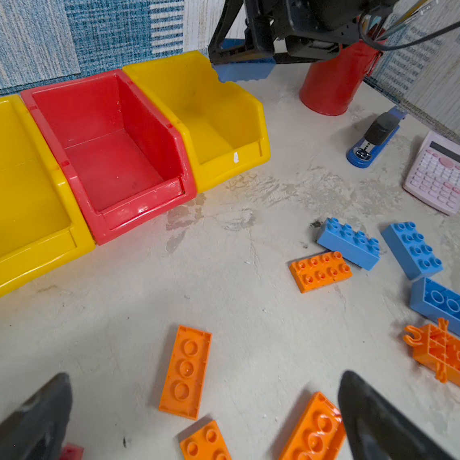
Laying a cloth over one half of the frame, left or right, which half leaves the blue stapler at (373, 138) uncovered?
Answer:
Left
Measuring in pixels up from the bottom edge of the photo, is the blue stapler at (373, 138) at a lesser height than the orange brick at (321, 271)?
Answer:
No
Swiping the blue stapler at (373, 138) away from the gripper: left or right, from the camera's view?
Answer:
Right
Ranking the objects by how close they appear to the image's bottom edge, closest first, does the blue stapler at (373, 138) rank above the orange brick at (321, 271)?
Answer:
No
If the orange brick at (321, 271) were knocked straight sideways toward the farther of the photo's left and right edges, which edge would it head for, right or left?
Answer:
Left
